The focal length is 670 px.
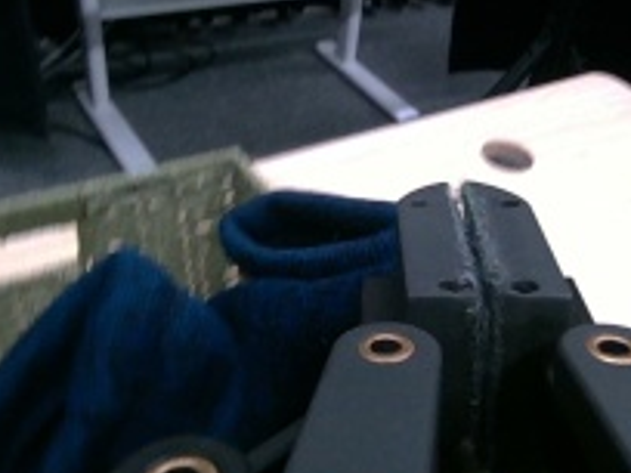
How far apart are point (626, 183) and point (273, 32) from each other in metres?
1.839

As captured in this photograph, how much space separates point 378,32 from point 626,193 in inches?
74.90

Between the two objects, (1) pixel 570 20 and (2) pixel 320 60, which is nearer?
(1) pixel 570 20

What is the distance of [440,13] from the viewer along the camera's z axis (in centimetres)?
253.9

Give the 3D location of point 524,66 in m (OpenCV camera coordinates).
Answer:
(0.566, -0.461, 1.741)

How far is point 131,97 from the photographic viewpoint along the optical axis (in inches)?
73.58

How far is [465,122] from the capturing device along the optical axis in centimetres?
64.1

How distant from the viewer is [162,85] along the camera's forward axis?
193.4 centimetres

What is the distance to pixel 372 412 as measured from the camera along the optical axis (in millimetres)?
63

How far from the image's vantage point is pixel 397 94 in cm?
202.1

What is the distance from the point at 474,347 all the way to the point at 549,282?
0.042ft

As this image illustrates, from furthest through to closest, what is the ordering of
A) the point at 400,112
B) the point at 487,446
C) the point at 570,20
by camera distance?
the point at 400,112
the point at 570,20
the point at 487,446

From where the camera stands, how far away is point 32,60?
144.2 centimetres

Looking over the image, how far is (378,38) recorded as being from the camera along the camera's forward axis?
2.301m

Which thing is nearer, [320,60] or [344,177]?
[344,177]

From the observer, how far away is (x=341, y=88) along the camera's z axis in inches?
79.13

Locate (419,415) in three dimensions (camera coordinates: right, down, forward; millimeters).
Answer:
(10, 17, 62)

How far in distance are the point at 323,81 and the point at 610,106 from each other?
4.621 ft

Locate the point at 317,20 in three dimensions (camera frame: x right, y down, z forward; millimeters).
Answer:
(9, -774, 2366)

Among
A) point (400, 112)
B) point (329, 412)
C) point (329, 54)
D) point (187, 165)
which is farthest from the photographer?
point (329, 54)

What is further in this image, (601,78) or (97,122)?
(97,122)

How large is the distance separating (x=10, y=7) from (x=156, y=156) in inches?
17.87

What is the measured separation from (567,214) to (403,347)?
512mm
